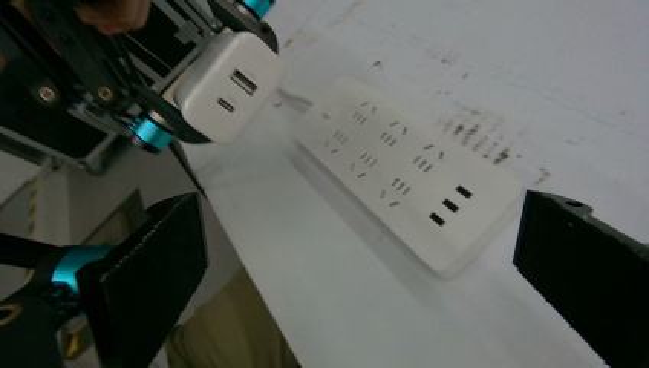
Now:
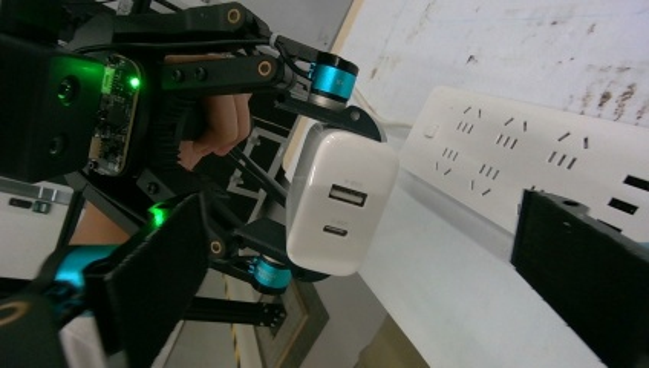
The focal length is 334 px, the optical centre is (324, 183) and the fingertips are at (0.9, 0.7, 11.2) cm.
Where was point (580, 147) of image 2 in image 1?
[436, 158]
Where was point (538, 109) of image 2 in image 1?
[415, 122]
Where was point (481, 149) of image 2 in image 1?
[367, 139]
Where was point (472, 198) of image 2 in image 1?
[349, 178]
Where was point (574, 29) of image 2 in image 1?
[455, 71]
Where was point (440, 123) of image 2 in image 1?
[338, 108]
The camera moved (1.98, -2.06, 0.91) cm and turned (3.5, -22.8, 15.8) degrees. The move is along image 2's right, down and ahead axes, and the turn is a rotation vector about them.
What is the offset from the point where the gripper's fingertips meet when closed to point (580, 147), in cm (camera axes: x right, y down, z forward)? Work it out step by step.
In image 1: (436, 158)
Lens distortion: small
Corrected for the turn = (436, 158) rotated by (-3.5, 22.8, -15.8) degrees = (602, 117)
Parallax in y = 117 - 147 = -30 px
Pixels from centre = 117 - 183 = -66 px
Depth = (focal length * move down - pixels from centre * move ahead) / parallax = (334 * (-2.06) - (-66) * 0.91) / (-30) = (-688.04 - (-60.06)) / (-30) = -627.98 / (-30) = 20.9 cm
Right of the camera: about 16.3 cm
Down from the camera: about -2.2 cm
Offset = (right, down, depth) - fingertips = (16.3, -2.2, 20.9) - (0.9, 0.7, 11.2) = (15.4, -2.9, 9.7) cm
Between the fingers? no
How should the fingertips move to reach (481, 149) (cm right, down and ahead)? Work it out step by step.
In image 1: (367, 139)
Lens distortion: small
Corrected for the turn = (367, 139) rotated by (-3.5, 22.8, -15.8) degrees = (501, 124)
Parallax in y = 124 - 149 = -25 px
Pixels from centre = 124 - 183 = -59 px
Depth = (focal length * move down - pixels from centre * move ahead) / parallax = (334 * (-2.06) - (-59) * 0.91) / (-25) = (-688.04 - (-53.69)) / (-25) = -634.35 / (-25) = 25.4 cm
Right of the camera = (x - centre x) * depth / focal length = (481 - 324) * 25.4 / 334 = 11.9 cm
Down from the camera = (y - centre y) * depth / focal length = (149 - 183) * 25.4 / 334 = -2.6 cm
Offset = (right, down, depth) - fingertips = (11.9, -2.6, 25.4) - (0.9, 0.7, 11.2) = (11.0, -3.3, 14.2) cm
Between the fingers? no
